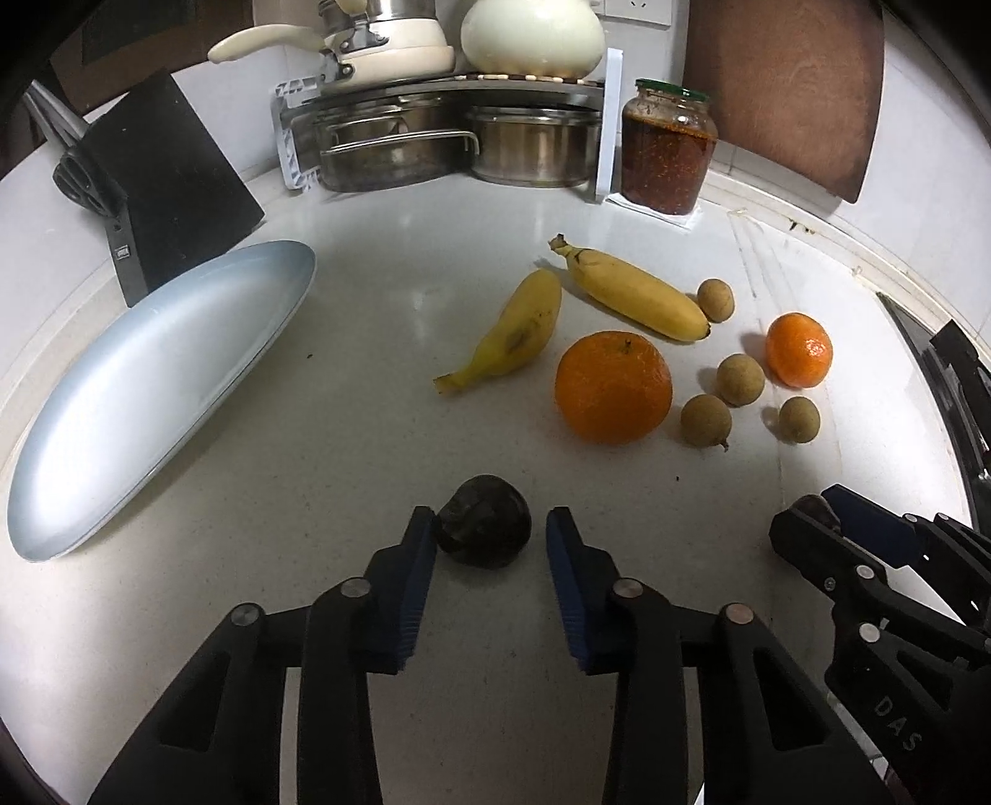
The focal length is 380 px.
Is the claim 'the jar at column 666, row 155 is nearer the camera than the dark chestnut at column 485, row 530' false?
yes
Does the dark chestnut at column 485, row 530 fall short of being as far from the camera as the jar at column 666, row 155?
yes
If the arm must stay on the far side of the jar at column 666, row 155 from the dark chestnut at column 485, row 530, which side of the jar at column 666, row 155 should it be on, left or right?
right
